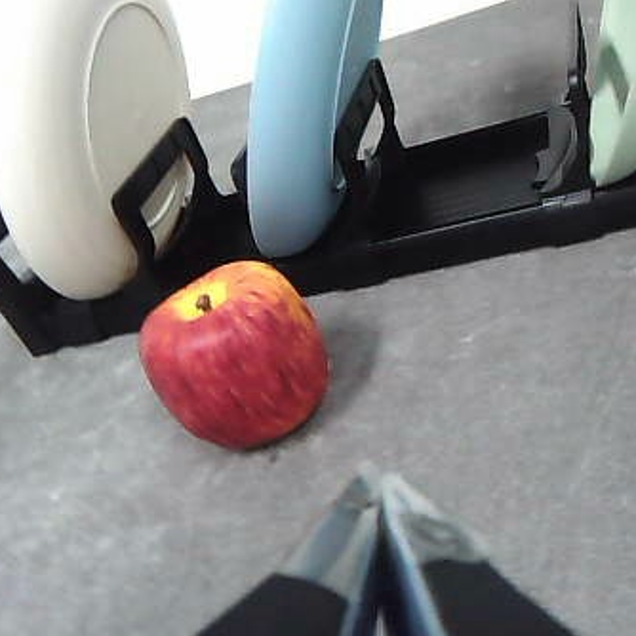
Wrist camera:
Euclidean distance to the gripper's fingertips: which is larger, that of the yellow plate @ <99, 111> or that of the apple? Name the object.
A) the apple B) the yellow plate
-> B
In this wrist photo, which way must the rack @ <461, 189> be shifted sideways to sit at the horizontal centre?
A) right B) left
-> B
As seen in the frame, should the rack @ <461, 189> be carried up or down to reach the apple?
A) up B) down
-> B
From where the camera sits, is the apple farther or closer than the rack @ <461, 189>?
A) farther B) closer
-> B
